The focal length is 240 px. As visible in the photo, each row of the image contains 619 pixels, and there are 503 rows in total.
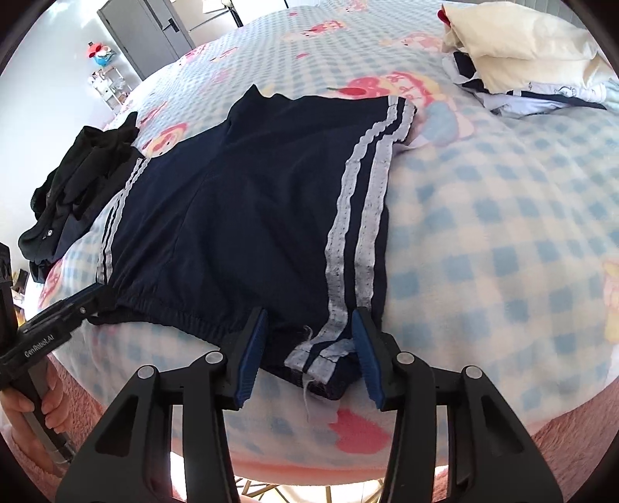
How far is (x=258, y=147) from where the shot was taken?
198mm

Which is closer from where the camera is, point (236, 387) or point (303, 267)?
point (236, 387)

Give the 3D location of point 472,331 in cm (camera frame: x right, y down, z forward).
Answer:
(7.7, 3.7, 8.7)

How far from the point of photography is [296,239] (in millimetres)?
135

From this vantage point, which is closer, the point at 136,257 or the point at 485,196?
the point at 485,196

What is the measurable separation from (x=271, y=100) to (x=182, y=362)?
11.10 inches

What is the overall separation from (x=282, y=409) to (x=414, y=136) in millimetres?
210

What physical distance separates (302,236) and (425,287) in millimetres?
72

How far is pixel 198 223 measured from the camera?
162 mm

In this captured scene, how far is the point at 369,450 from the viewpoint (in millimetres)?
91

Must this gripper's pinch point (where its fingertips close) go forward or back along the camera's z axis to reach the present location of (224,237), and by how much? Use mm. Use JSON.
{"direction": "forward", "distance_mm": 24}

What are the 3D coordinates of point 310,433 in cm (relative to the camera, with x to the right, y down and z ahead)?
(0.1, 10.1, 10.3)

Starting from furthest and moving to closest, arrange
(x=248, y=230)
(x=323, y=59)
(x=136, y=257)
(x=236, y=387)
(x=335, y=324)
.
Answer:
(x=323, y=59)
(x=136, y=257)
(x=248, y=230)
(x=335, y=324)
(x=236, y=387)

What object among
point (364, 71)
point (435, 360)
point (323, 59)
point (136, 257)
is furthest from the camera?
point (323, 59)

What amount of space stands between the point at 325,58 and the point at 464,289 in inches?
16.64

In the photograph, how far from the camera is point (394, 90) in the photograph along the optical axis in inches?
8.73

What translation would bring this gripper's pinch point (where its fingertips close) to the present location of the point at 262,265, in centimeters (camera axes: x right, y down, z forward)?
(-2.7, -2.9, 0.5)

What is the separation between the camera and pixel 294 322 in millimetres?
119

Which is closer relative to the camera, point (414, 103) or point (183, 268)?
point (183, 268)

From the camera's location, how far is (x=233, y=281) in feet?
0.45

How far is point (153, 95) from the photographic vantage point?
0.67 meters

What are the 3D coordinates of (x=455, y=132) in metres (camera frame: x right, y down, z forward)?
(0.122, -0.099, 0.151)

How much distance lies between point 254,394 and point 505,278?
14.7cm

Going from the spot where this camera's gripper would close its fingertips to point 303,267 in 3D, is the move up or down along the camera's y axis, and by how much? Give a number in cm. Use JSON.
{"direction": "up", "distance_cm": 2.8}

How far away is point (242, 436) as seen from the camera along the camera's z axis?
0.371 ft

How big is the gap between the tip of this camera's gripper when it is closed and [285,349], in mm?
24

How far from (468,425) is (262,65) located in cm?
59.7
